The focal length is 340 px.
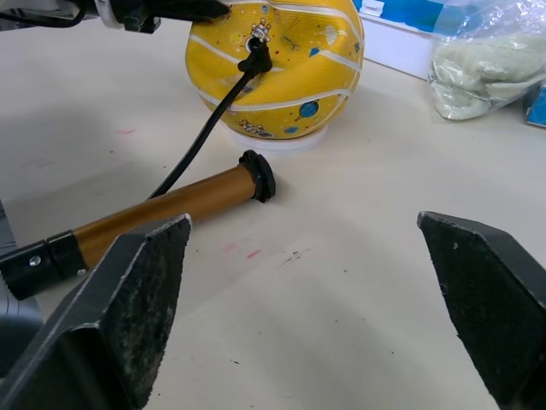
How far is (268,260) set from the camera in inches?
9.56

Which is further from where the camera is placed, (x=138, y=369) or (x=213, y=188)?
(x=213, y=188)

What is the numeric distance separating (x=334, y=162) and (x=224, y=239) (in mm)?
141

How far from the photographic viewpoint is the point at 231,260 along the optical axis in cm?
24.3

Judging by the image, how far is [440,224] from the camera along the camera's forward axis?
0.089 metres

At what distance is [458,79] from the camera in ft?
1.281

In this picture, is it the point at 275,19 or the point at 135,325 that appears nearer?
the point at 135,325

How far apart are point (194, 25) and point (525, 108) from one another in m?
0.393

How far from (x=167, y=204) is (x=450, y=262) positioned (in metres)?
0.199

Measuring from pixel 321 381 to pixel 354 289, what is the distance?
64 millimetres

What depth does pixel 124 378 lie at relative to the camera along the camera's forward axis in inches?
2.43

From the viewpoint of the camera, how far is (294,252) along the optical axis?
0.248m

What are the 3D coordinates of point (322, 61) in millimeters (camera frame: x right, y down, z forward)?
(39, -115, 271)

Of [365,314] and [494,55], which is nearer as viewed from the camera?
[365,314]

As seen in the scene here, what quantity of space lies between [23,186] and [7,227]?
51 mm

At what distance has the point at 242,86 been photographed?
29.8 centimetres

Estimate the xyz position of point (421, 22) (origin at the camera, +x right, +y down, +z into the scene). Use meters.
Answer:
(0.200, -0.248, 0.455)

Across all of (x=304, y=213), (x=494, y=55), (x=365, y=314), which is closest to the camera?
(x=365, y=314)

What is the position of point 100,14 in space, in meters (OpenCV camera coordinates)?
(-0.161, -0.175, 0.304)

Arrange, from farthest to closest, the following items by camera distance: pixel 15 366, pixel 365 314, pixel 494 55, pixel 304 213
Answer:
pixel 494 55 > pixel 304 213 > pixel 365 314 > pixel 15 366

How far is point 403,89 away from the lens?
0.461 meters

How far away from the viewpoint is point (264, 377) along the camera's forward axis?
7.16 inches

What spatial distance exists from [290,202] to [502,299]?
22.5cm
